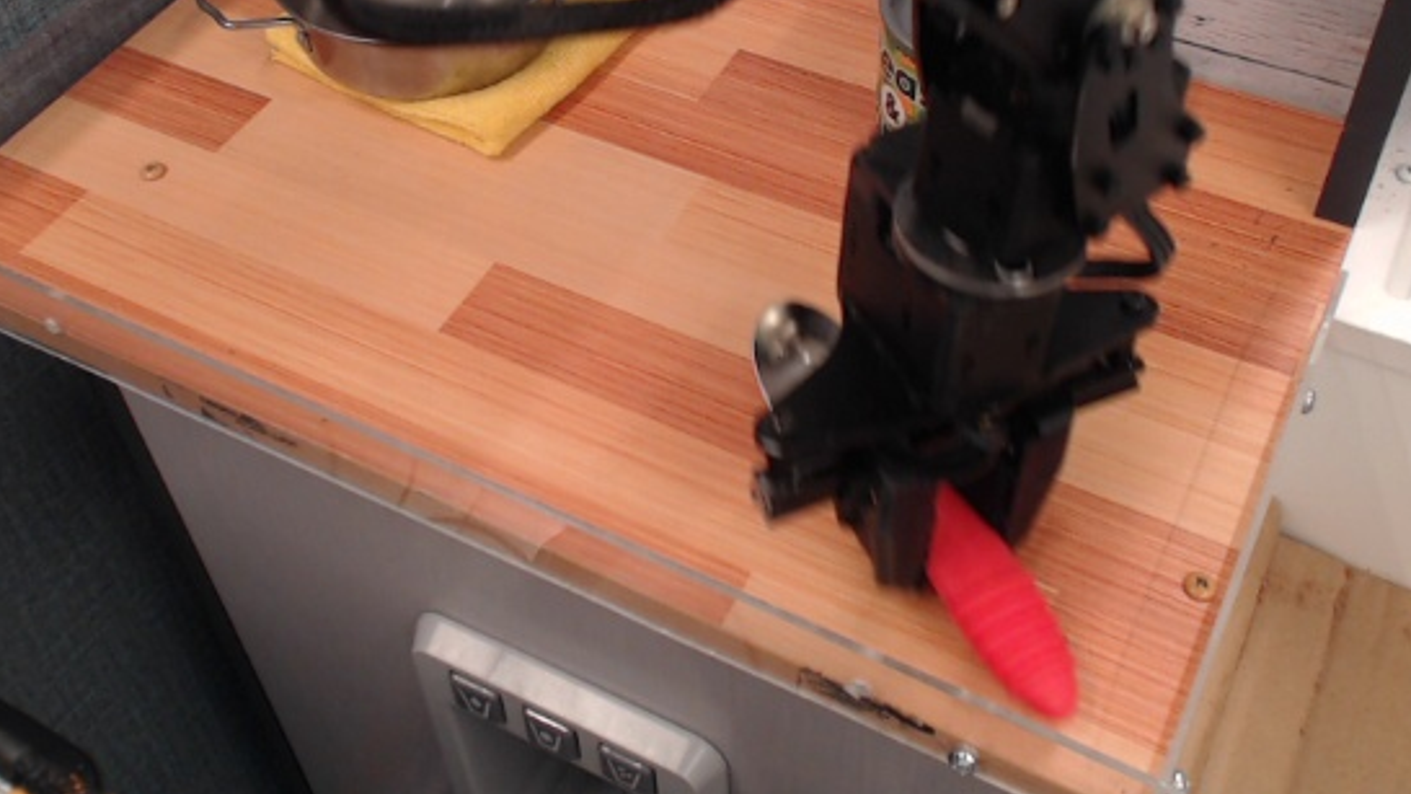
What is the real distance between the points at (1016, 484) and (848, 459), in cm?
4.9
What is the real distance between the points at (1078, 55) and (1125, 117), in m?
0.039
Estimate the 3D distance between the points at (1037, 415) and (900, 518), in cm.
4.1
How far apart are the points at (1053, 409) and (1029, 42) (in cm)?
13.1
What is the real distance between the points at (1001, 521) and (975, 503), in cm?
1.2
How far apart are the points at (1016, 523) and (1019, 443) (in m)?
0.032
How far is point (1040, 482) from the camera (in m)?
0.379
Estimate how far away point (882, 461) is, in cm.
35.2
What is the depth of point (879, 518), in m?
0.358
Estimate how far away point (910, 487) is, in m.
0.353
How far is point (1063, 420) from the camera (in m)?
0.366
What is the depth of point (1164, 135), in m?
0.305
